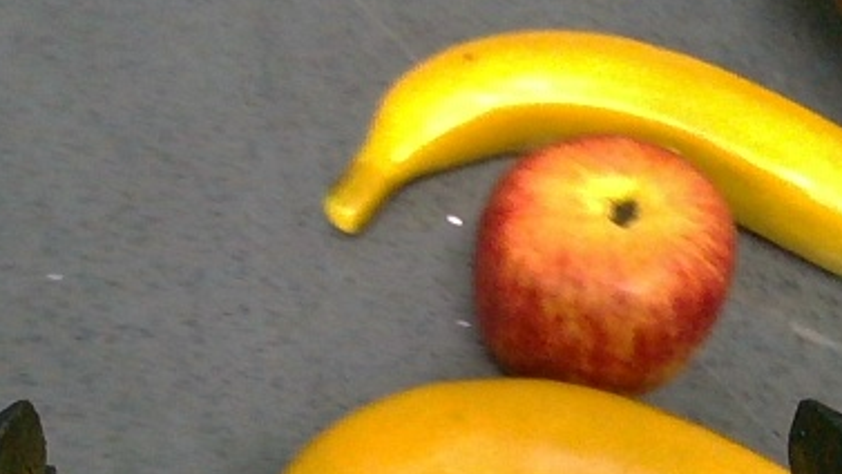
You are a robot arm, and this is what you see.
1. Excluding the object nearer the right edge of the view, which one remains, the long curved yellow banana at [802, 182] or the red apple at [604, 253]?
The red apple.
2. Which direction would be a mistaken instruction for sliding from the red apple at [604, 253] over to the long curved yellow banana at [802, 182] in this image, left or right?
Left.
